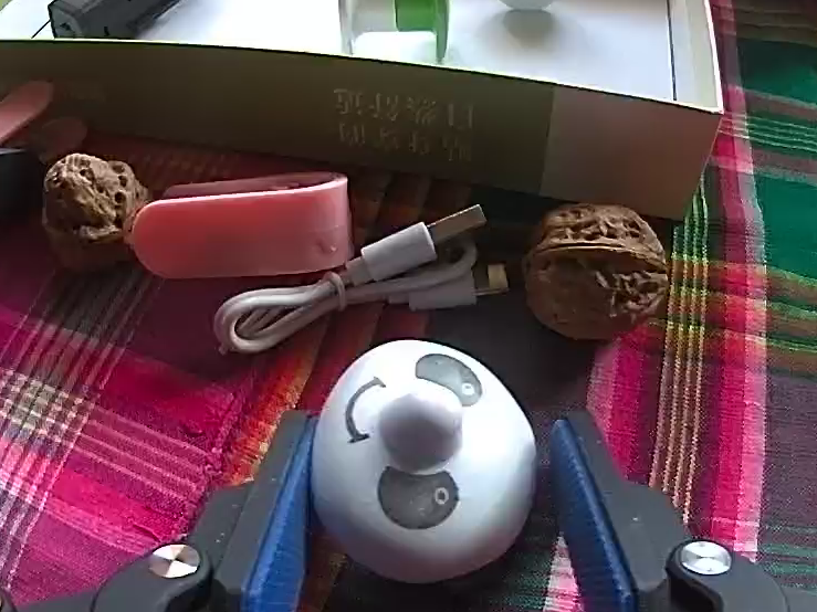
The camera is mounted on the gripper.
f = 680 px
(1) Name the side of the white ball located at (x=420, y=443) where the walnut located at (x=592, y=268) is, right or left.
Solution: Right.
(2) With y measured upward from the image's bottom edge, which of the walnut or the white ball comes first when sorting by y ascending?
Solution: The white ball.
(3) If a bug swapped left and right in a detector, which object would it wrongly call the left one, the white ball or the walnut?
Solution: The walnut.
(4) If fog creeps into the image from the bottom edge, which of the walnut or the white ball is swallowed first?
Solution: The white ball.
